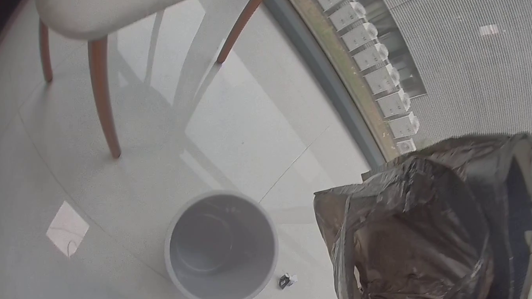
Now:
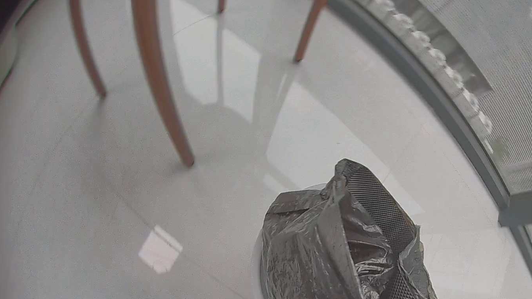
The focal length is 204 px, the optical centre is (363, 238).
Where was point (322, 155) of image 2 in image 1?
[226, 152]
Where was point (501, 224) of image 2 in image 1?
hidden
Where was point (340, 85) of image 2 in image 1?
[254, 88]
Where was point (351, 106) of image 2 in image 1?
[260, 108]
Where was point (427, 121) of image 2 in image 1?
[331, 125]
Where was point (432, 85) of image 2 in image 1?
[343, 93]
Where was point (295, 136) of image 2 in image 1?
[205, 134]
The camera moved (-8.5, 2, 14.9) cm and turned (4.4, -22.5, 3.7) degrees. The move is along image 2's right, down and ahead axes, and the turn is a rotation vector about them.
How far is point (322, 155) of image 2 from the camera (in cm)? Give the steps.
In image 1: (226, 152)
Lens distortion: too large to triangulate
Estimated depth ≈ 48.0 cm
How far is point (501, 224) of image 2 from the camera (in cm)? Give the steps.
In image 1: hidden, so can't triangulate
Estimated depth ≈ 93.7 cm
